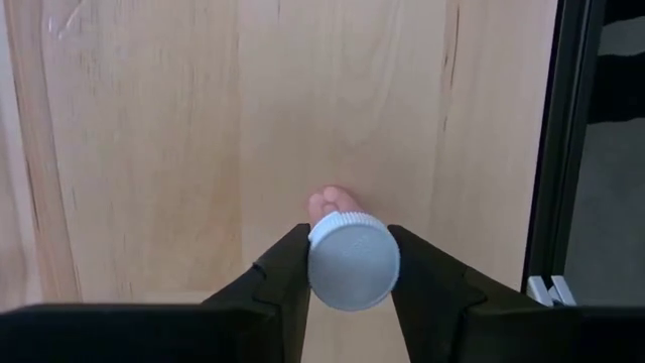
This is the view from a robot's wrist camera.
- Camera-to-pink medicine bottle at (328,202) range in mm?
- 144 mm.
- Camera-to-point at (505,139) range in mm?
- 154 mm.
- Camera-to-black frame rail at (563,141) range in mm?
- 158 mm.
- Camera-to-point at (170,21) range in mm?
- 130 mm.
- Camera-to-point at (547,271) range in mm?
- 169 mm.
- Camera-to-point at (623,246) range in mm?
- 172 mm.
